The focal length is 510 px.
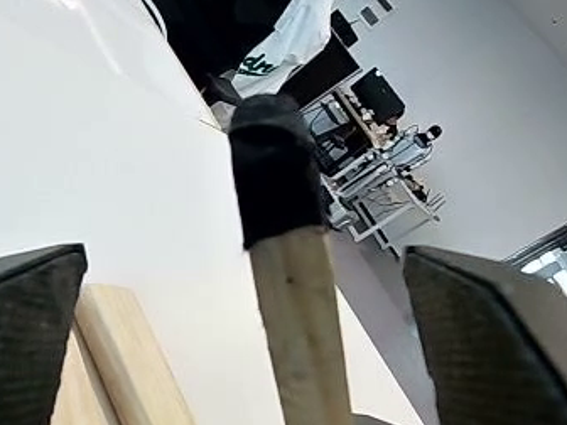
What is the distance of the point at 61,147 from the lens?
0.381 meters

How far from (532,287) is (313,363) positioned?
32mm

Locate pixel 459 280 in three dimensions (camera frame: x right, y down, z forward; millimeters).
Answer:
(26, 10, 78)

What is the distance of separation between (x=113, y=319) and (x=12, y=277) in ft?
0.729

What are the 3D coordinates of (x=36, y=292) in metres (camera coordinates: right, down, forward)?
(-0.038, 0.012, 0.075)

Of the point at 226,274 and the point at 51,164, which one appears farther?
the point at 226,274

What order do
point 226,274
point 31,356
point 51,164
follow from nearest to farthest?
point 31,356 < point 51,164 < point 226,274

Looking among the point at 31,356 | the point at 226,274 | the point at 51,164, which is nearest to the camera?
the point at 31,356

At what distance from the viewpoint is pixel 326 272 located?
75 mm

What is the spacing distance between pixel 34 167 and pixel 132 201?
9.6cm

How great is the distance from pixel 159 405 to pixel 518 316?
0.241 m

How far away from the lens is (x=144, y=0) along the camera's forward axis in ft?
2.909

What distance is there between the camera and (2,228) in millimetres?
279

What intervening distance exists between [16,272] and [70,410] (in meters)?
0.175

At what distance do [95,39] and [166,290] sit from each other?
351mm

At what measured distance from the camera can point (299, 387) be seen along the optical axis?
0.264ft

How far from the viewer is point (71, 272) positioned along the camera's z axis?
0.292ft

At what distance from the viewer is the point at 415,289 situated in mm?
94

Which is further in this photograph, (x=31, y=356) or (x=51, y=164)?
(x=51, y=164)

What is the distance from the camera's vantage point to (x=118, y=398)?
258 millimetres

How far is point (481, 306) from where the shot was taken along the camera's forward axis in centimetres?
7.1

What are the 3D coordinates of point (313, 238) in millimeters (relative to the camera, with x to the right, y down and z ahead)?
(4, 4, 72)
